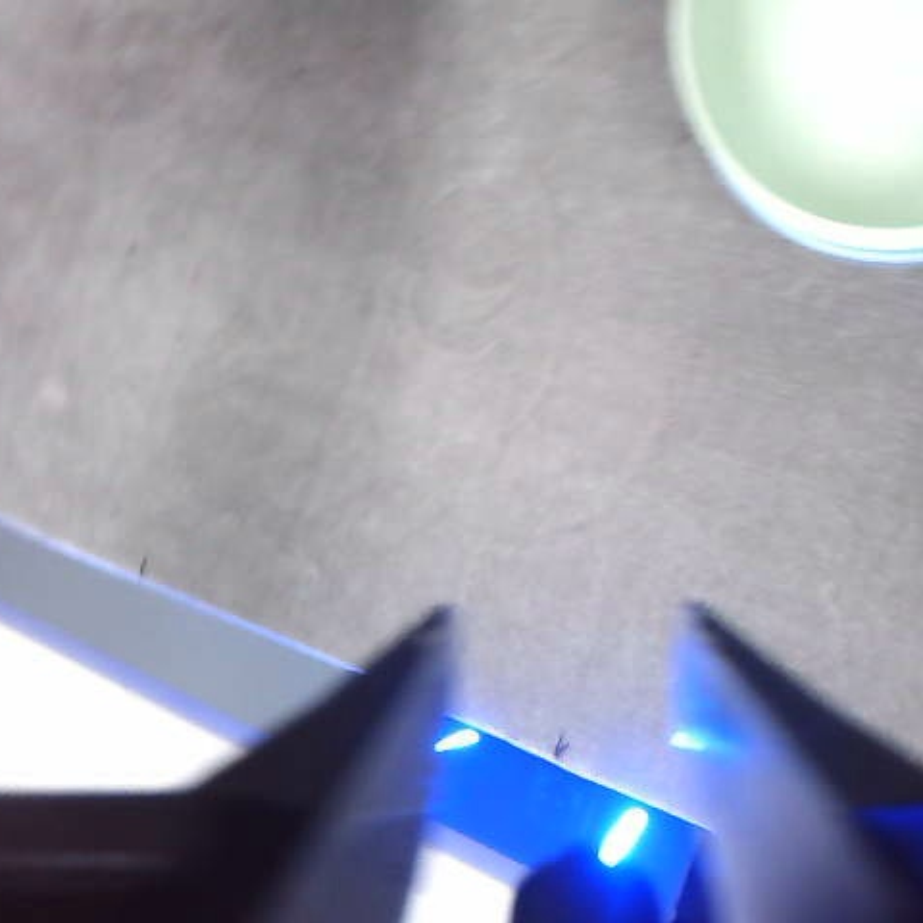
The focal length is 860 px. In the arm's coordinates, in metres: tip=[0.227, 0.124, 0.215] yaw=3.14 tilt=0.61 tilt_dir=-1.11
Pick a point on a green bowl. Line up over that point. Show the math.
Green bowl: pixel (887, 129)
Where the gripper would land: (727, 616)
Gap right in the picture ≈ 0.064 m
Gap up in the picture ≈ 0.180 m
Picture right, in the arm's axes = (cos(yaw), sin(yaw)) = (cos(3.14), sin(3.14)) = (-1.000, 0.002)
Picture up, in the arm's axes = (-sin(yaw), cos(yaw)) = (-0.002, -1.000)
Move = gap right · picture right + gap up · picture up = 0.064 · (-1.000, 0.002) + 0.180 · (-0.002, -1.000) = (-0.064, -0.180) m
Target = tip + move = (0.227, 0.124) + (-0.064, -0.180) = (0.163, -0.056) m
Length of the move = √((-0.064)² + (-0.180)²) = 0.191 m
Lined up before the move (within 0.02 m)? 0.191 ≥ 0.02, so no
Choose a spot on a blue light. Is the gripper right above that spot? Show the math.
Blue light: pixel (464, 739)
Where the gripper would land: (727, 616)
Gap right in the picture ≈ -0.110 m
Gap up in the picture ≈ -0.052 m
Picture right, in the arm's axes = (cos(yaw), sin(yaw)) = (cos(3.14), sin(3.14)) = (-1.000, 0.002)
Picture up, in the arm's axes = (-sin(yaw), cos(yaw)) = (-0.002, -1.000)
Move = gap right · picture right + gap up · picture up = -0.110 · (-1.000, 0.002) + (-0.052) · (-0.002, -1.000) = (0.110, 0.052) m
Target = tip + move = (0.227, 0.124) + (0.110, 0.052) = (0.337, 0.176) m
Length of the move = √(0.110² + 0.052²) = 0.122 m
Lined up (within 0.02 m)? 0.122 ≥ 0.02, so no
